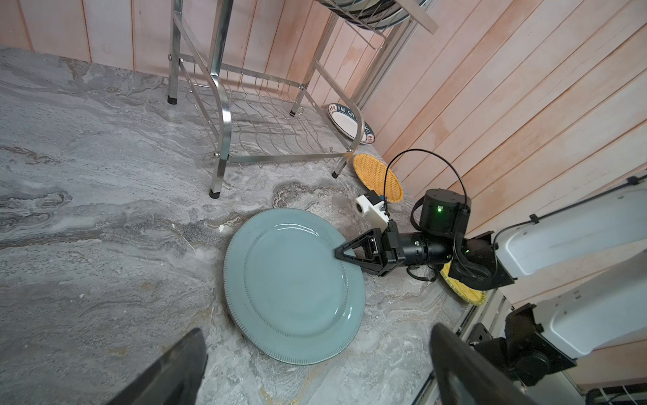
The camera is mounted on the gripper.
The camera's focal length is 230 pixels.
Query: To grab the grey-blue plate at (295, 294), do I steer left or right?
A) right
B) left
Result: B
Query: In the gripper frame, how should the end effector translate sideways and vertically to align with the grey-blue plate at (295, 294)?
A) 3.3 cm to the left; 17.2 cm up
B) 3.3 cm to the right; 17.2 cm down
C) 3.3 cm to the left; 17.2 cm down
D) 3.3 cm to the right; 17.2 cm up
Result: C
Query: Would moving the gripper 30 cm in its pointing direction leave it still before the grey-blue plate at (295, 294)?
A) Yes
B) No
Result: B
